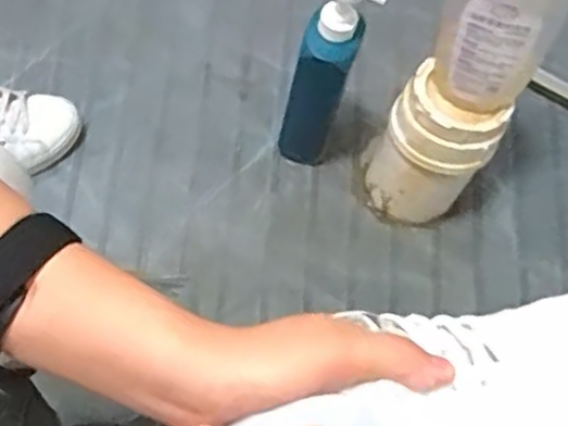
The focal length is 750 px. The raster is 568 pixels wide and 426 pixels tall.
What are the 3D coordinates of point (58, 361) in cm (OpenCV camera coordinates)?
(-10.1, 6.6, 32.1)

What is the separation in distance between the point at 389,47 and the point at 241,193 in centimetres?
28.7

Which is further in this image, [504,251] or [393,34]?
[393,34]

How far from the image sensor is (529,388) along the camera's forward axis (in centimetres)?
37.2

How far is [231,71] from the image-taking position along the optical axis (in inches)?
39.59

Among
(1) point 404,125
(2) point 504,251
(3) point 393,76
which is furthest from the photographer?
(3) point 393,76

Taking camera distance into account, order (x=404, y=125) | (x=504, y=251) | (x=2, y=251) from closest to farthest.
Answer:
1. (x=2, y=251)
2. (x=404, y=125)
3. (x=504, y=251)

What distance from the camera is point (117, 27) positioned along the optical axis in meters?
0.999

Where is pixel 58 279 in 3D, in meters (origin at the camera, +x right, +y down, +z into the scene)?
(-0.100, 0.029, 0.321)

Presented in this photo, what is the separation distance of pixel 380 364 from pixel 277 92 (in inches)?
27.65

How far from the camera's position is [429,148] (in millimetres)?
816

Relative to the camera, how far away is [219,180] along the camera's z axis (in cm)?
93.0

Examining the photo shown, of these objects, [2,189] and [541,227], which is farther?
[541,227]

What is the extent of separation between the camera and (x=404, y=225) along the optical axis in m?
0.914

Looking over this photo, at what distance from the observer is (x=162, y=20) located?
1017 mm

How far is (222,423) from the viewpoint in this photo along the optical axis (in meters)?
0.318

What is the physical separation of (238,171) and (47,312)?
2.065 ft

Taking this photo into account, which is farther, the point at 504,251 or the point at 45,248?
the point at 504,251

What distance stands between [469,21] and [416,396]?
47.2 centimetres

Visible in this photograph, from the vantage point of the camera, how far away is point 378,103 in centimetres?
99.3

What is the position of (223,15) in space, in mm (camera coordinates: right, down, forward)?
(-89, -276, 1087)

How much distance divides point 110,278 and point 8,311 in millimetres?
47

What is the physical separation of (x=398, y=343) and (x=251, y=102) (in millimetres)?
682
